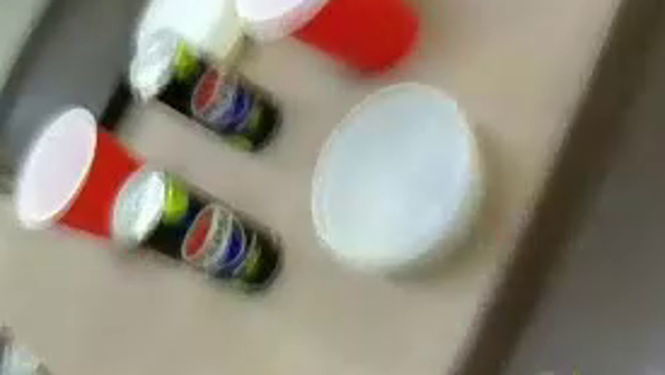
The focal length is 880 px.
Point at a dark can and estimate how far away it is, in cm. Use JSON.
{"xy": [163, 216], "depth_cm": 54.6}
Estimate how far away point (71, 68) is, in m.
0.990
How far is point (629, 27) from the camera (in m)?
0.472
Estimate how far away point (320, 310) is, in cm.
57.0
